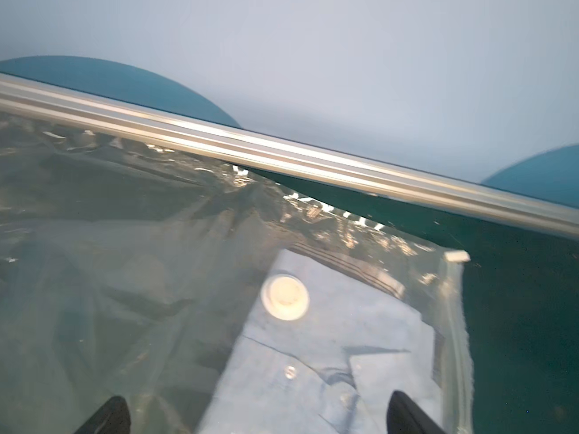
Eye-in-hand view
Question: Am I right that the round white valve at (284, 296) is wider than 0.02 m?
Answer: yes

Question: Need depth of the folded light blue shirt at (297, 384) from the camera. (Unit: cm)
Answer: 28.6

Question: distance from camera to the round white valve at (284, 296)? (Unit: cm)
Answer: 32.6

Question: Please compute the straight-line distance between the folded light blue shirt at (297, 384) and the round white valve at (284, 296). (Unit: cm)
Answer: 8.0

